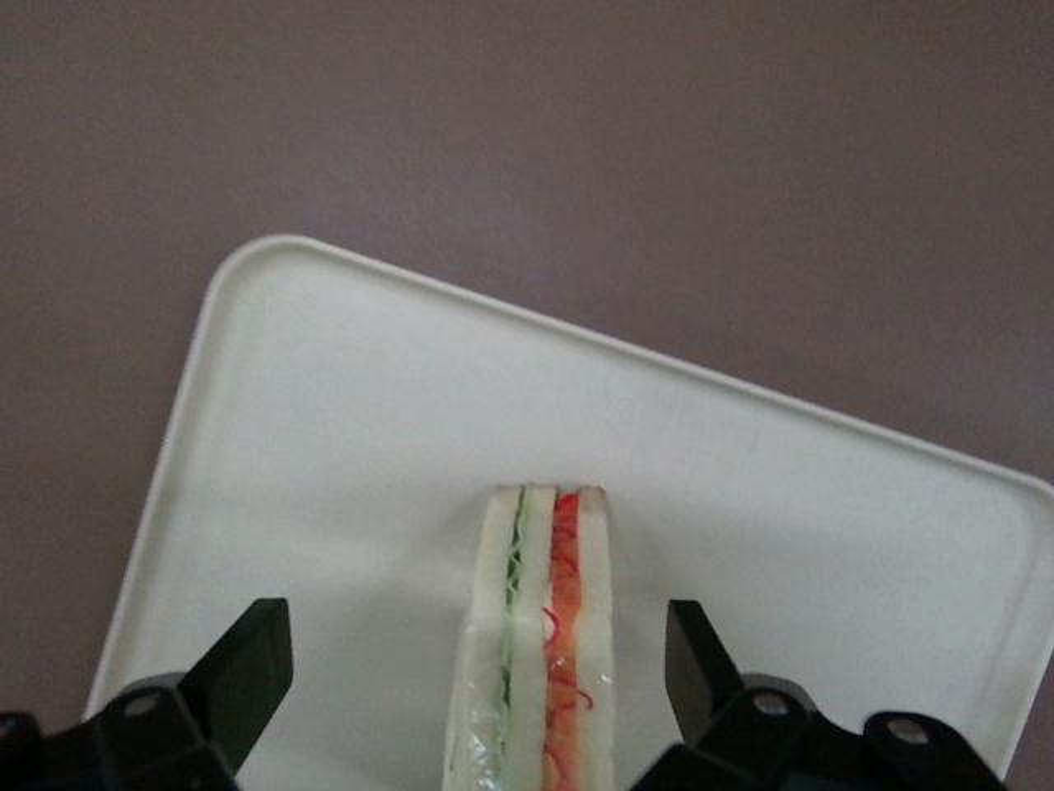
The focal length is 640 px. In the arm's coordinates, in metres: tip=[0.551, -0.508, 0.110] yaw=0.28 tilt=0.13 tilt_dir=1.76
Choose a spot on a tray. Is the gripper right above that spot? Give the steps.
Tray: pixel (313, 429)
Spot straight below the gripper: (495, 541)
Error right in the picture ≈ -0.076 m
Error up in the picture ≈ 0.040 m
Picture right, in the arm's axes = (cos(yaw), sin(yaw)) = (cos(0.28), sin(0.28)) = (0.961, 0.276)
Picture up, in the arm's axes = (-sin(yaw), cos(yaw)) = (-0.276, 0.961)
Move = error right × picture right + error up × picture up = -0.076 × (0.961, 0.276) + 0.040 × (-0.276, 0.961) = (-0.084, 0.017) m
Target = tip + move = (0.551, -0.508) + (-0.084, 0.017) = (0.467, -0.491) m
Distance to move = √((-0.084)² + 0.017²) = 0.086 m
Lined up (within 0.02 m)? 0.086 ≥ 0.02, so no
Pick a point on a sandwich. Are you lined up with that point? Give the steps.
Sandwich: pixel (539, 651)
Spot straight below the gripper: (495, 541)
Error right in the picture ≈ 0.015 m
Error up in the picture ≈ -0.025 m
Picture right, in the arm's axes = (cos(yaw), sin(yaw)) = (cos(0.28), sin(0.28)) = (0.961, 0.276)
Picture up, in the arm's axes = (-sin(yaw), cos(yaw)) = (-0.276, 0.961)
Move = error right × picture right + error up × picture up = 0.015 × (0.961, 0.276) + (-0.025) × (-0.276, 0.961) = (0.021, -0.020) m
Target = tip + move = (0.551, -0.508) + (0.021, -0.020) = (0.572, -0.528) m
Distance to move = √(0.021² + (-0.020)²) = 0.029 m
Lined up (within 0.02 m)? 0.029 ≥ 0.02, so no
